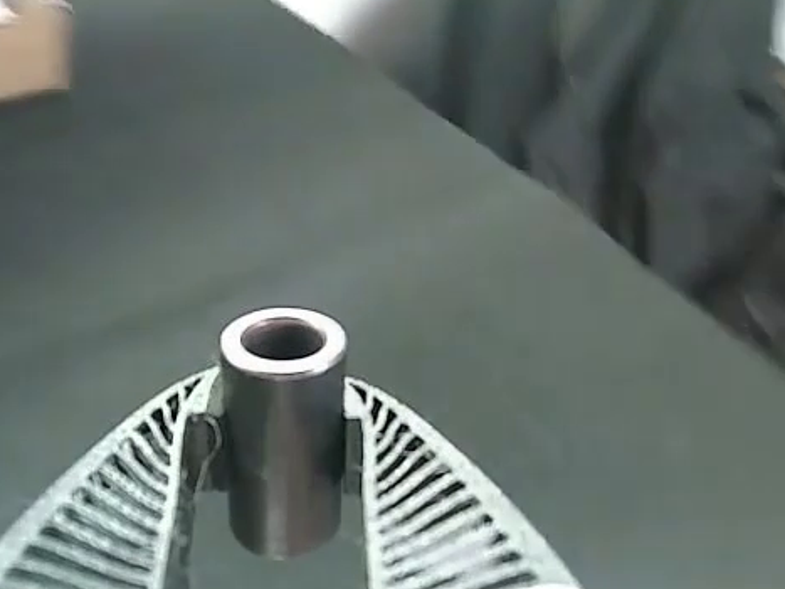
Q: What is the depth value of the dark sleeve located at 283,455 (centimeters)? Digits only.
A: 12
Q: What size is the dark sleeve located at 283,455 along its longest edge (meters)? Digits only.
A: 0.04
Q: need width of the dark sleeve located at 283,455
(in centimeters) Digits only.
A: 2
